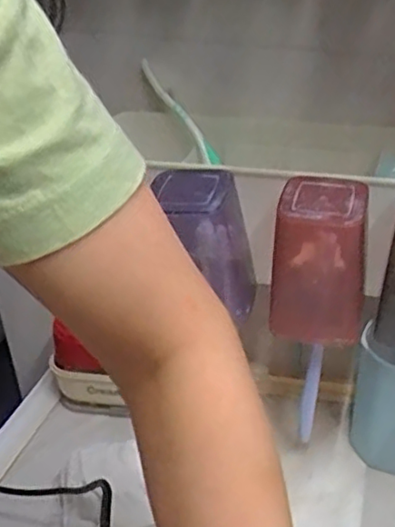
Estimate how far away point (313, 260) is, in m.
0.37
